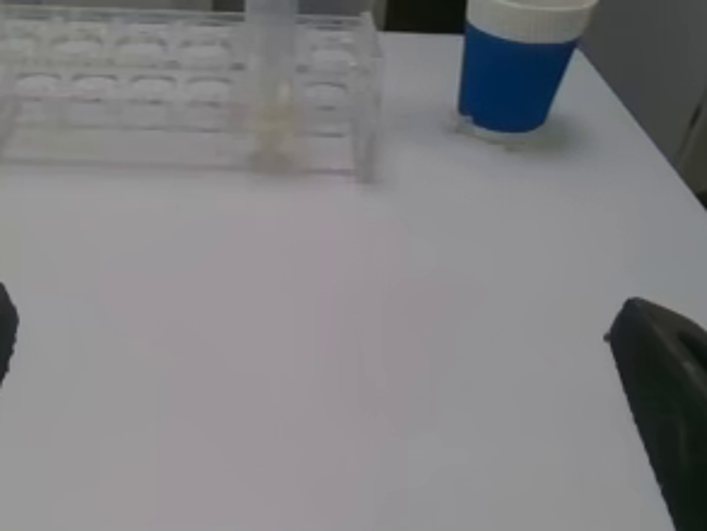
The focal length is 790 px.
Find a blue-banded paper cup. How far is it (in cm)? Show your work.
Position in the image: (529, 18)
Edge pixels: (465, 48), (571, 58)
Apparent size = √((571 - 465)² + (58 - 48)²) = 106 px
True size ≈ 6.4 cm
Distance from the camera = focal length × true size / apparent size = 790 × 6.4 / 106 = 47.7 cm
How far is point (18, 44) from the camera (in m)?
0.469
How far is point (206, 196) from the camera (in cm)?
45.4
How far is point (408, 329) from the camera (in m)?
0.374
